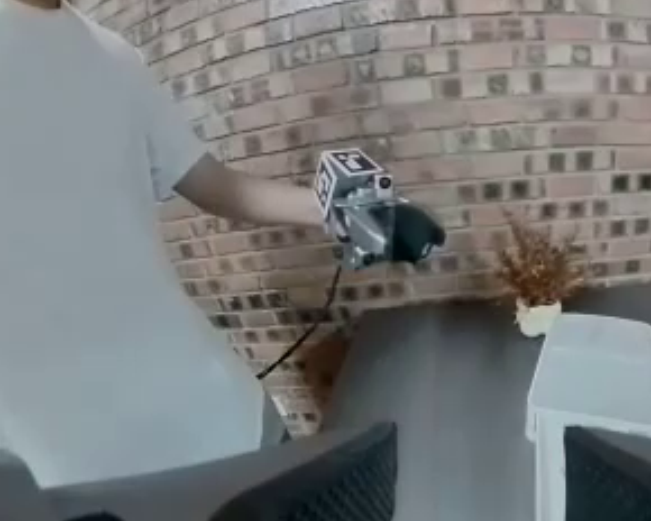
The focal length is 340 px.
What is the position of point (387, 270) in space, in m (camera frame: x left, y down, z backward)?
(-0.160, 0.027, -0.905)

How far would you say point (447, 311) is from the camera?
2.772ft

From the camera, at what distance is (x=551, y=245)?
0.713m

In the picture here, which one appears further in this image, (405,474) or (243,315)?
(243,315)

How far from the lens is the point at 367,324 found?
900 millimetres

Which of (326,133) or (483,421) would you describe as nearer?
(483,421)

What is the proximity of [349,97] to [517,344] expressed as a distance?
0.678 metres

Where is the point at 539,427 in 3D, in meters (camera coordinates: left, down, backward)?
(-0.295, 0.258, -0.398)

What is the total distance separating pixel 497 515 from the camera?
351 mm

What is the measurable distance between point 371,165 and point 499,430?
47.0cm

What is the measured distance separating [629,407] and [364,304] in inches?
28.52

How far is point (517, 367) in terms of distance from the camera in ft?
1.898

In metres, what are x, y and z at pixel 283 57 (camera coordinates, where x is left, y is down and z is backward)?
(0.125, -0.465, -0.772)

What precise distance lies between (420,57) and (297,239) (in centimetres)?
55.2

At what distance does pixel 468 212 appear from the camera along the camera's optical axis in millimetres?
764

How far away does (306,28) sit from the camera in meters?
0.728

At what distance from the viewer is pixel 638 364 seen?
37.0 centimetres

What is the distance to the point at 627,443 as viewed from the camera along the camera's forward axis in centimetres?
5.4

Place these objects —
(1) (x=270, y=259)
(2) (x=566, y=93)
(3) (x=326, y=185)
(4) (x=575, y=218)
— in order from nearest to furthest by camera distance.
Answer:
(3) (x=326, y=185)
(2) (x=566, y=93)
(4) (x=575, y=218)
(1) (x=270, y=259)

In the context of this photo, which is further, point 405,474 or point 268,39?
point 268,39

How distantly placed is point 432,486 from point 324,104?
79.3 centimetres

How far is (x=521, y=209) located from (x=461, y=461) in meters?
0.584

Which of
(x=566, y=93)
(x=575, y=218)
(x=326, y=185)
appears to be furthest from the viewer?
(x=575, y=218)
